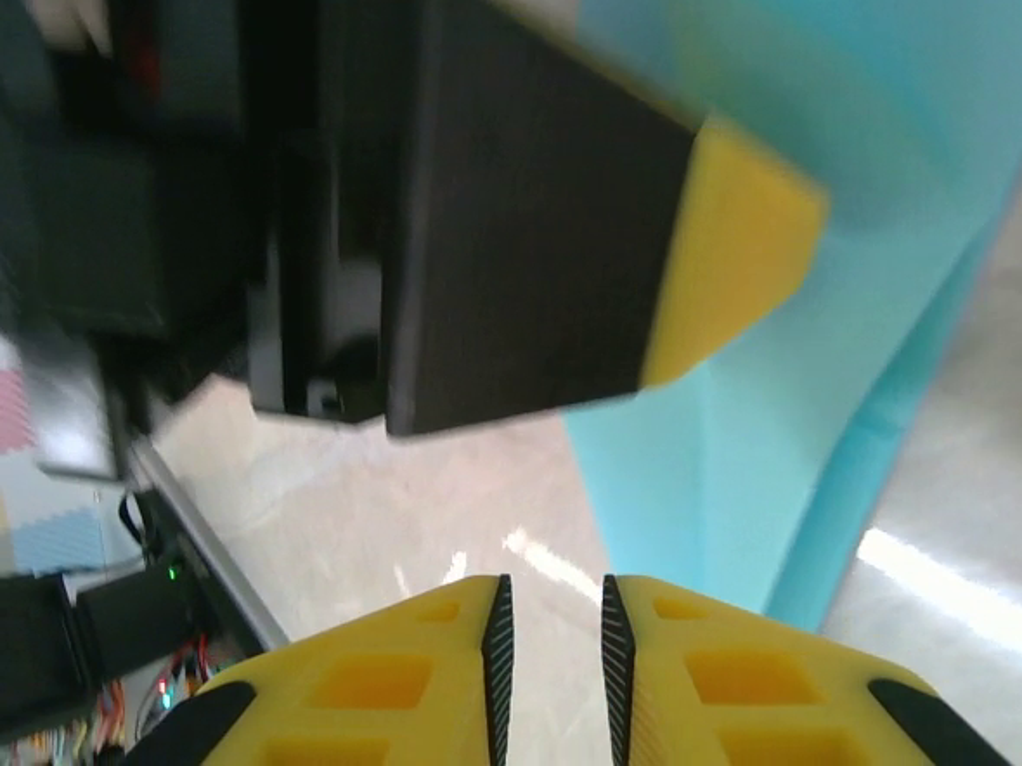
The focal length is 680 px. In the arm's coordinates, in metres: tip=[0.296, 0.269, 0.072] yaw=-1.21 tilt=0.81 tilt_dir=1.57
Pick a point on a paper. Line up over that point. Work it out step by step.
Paper: pixel (780, 456)
Spot straight below the gripper: (775, 481)
Offset right in the image ≈ 0.001 m
Offset up in the image ≈ 0.006 m
Image right, in the arm's axes = (cos(yaw), sin(yaw)) = (cos(-1.21), sin(-1.21)) = (0.353, -0.936)
Image up, in the arm's axes = (-sin(yaw), cos(yaw)) = (0.936, 0.353)
Move = offset right × image right + offset up × image up = 0.001 × (0.353, -0.936) + 0.006 × (0.936, 0.353) = (0.006, 0.001) m
Target = tip + move = (0.296, 0.269) + (0.006, 0.001) = (0.302, 0.270) m
Length of the move = √(0.006² + 0.001²) = 0.006 m
Lined up before moving (within 0.02 m)? 0.006 < 0.02, so yes
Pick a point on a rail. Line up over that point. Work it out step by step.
Rail: pixel (212, 545)
Spot straight below the gripper: (775, 481)
Offset right in the image ≈ -0.367 m
Offset up in the image ≈ -0.146 m
Image right, in the arm's axes = (cos(yaw), sin(yaw)) = (cos(-1.21), sin(-1.21)) = (0.353, -0.936)
Image up, in the arm's axes = (-sin(yaw), cos(yaw)) = (0.936, 0.353)
Move = offset right × image right + offset up × image up = -0.367 × (0.353, -0.936) + (-0.146) × (0.936, 0.353) = (-0.266, 0.292) m
Target = tip + move = (0.296, 0.269) + (-0.266, 0.292) = (0.030, 0.561) m
Length of the move = √((-0.266)² + 0.292²) = 0.395 m
Lined up before moving (within 0.02 m)? 0.395 ≥ 0.02, so no
